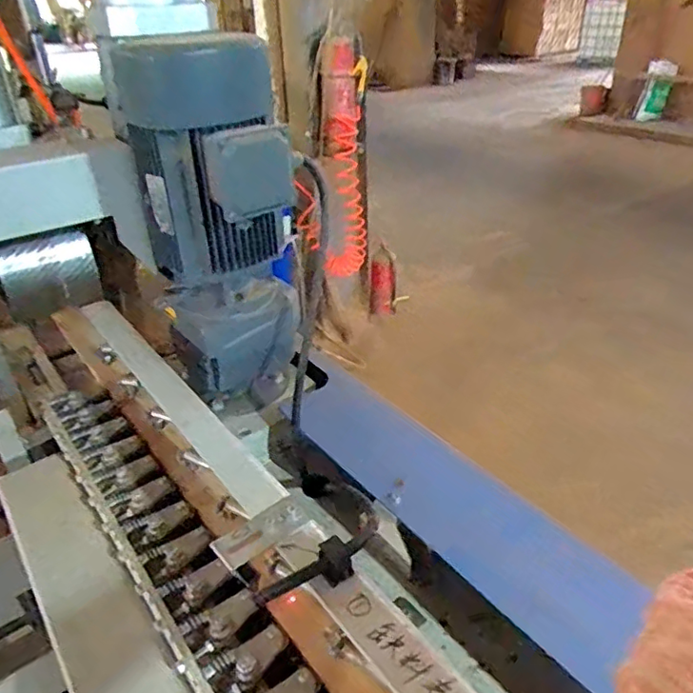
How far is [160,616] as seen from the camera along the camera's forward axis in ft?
2.175

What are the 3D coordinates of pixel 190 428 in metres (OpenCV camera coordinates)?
(-0.243, 0.128, 0.916)

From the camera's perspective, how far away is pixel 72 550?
763 millimetres

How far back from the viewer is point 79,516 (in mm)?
799

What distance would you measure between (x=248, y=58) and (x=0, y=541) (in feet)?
3.060

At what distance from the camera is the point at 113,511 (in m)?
0.800

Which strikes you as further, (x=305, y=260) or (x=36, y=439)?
(x=305, y=260)

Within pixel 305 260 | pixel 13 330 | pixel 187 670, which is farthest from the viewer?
pixel 305 260

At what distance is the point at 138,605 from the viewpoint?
0.681m

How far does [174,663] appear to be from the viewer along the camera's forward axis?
0.623m

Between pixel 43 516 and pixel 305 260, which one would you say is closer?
pixel 43 516

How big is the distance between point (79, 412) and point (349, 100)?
5.789 ft

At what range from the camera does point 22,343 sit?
1207 millimetres

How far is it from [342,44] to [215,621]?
2105 millimetres

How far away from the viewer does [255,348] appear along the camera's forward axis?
2.986 ft

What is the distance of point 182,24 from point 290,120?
1382mm

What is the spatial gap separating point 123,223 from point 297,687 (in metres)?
0.760

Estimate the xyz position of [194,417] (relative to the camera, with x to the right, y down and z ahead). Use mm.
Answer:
(-237, 111, 916)

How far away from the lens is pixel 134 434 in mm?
924

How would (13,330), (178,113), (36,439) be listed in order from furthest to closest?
(13,330), (36,439), (178,113)

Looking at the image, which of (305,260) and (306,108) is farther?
(305,260)

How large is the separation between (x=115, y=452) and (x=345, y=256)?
1.709 metres

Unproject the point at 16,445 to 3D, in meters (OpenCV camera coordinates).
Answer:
(-0.594, 0.178, 1.059)
